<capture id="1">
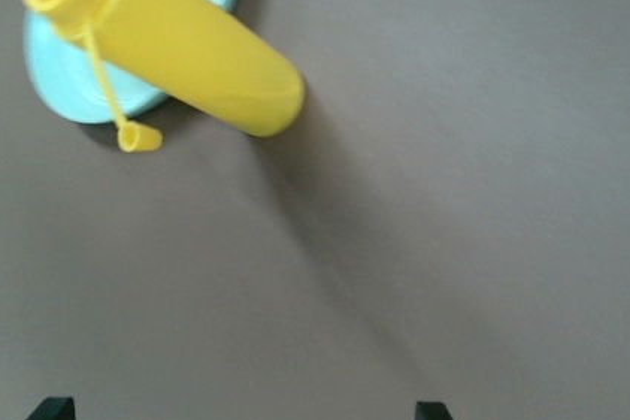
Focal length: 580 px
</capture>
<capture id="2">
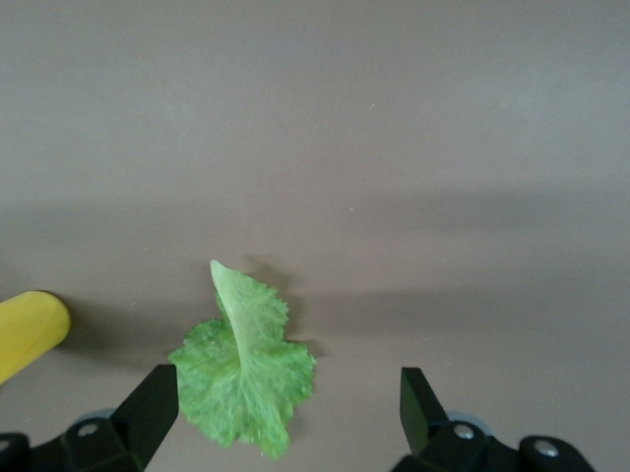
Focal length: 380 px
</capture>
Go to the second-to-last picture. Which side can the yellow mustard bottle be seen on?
left
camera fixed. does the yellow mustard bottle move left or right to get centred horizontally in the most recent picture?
right
